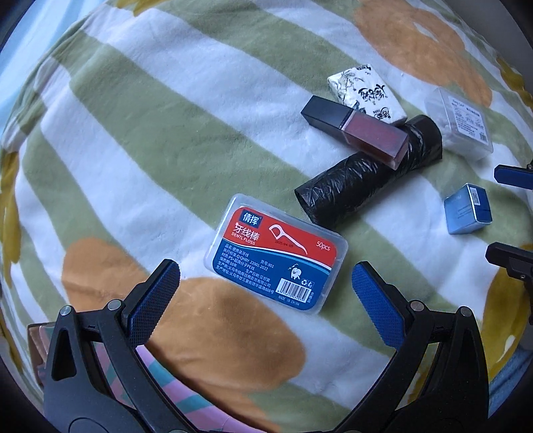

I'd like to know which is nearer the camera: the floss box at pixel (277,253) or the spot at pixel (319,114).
The floss box at pixel (277,253) is in front.
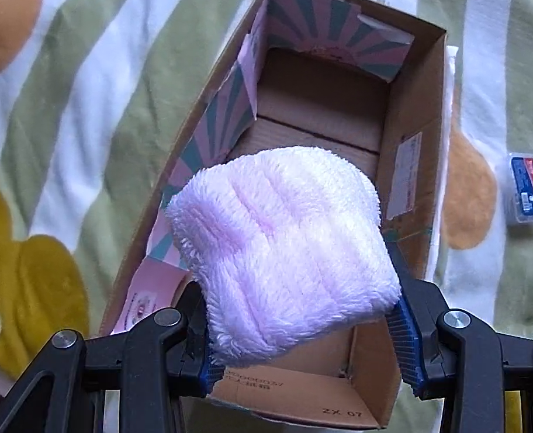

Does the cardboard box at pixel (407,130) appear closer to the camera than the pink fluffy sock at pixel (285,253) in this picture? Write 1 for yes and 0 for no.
0
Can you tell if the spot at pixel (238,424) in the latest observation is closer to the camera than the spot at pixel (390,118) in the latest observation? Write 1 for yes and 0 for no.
1
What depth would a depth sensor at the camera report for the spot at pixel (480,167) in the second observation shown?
Roughly 33.5 centimetres.
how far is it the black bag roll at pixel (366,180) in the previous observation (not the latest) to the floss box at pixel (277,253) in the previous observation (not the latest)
Around 7.5 centimetres.
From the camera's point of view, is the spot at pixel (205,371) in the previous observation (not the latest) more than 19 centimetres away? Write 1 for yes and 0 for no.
0
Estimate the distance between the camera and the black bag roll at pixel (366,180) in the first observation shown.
It's 12.3 centimetres away.
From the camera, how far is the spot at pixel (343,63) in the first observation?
It's about 15.4 centimetres away.
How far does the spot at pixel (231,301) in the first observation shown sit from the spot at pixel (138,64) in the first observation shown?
~23.5 centimetres
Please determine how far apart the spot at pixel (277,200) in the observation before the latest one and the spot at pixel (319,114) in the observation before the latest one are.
Around 7.2 centimetres.
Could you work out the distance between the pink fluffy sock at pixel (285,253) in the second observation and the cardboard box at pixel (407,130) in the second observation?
Close to 24.7 centimetres.
